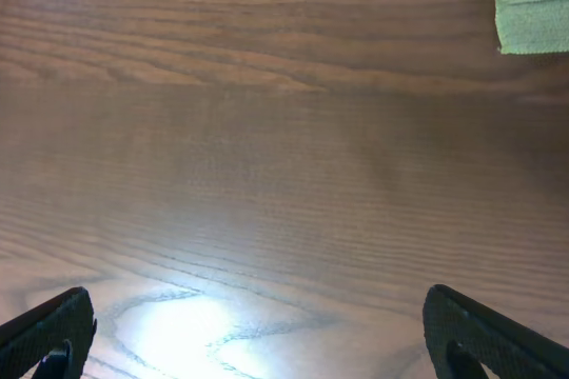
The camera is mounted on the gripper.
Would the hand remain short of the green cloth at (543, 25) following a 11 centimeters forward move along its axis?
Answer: yes
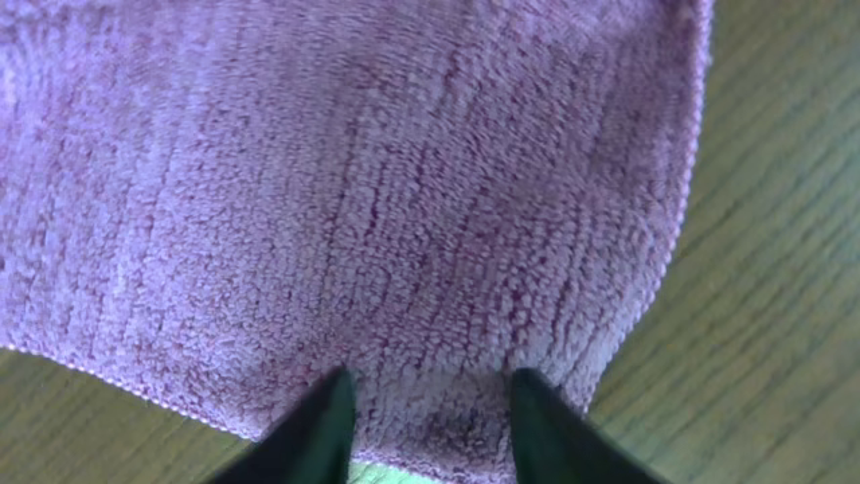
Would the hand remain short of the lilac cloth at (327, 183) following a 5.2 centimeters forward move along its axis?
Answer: no
